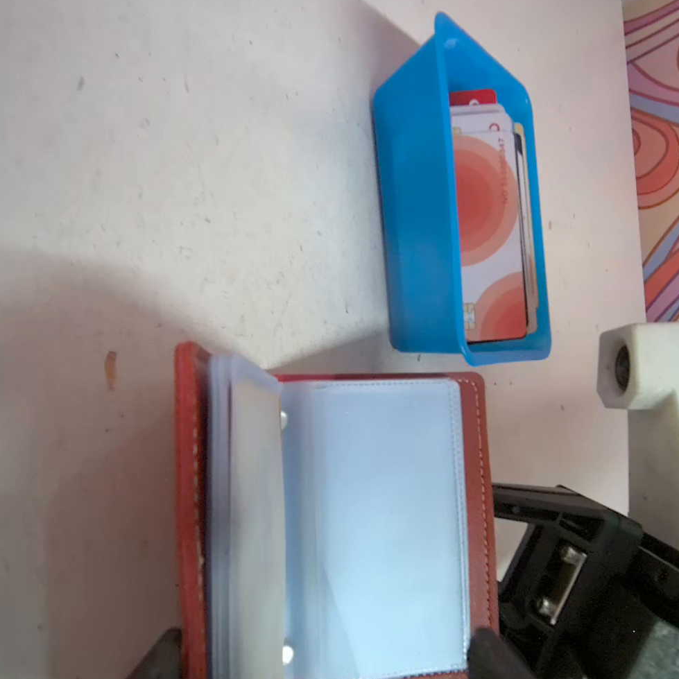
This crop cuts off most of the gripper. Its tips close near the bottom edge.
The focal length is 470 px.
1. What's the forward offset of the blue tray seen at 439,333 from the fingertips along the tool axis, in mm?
117 millimeters or so.
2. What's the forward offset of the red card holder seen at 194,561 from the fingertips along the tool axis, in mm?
7 millimeters or so.
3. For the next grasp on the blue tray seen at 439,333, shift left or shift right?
Confirmed: right.
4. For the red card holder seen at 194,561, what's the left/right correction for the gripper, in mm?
It comes to 26 millimeters to the left.
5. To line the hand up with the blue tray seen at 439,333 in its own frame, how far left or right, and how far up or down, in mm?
It's 46 millimeters to the right and 24 millimeters up in the gripper's frame.
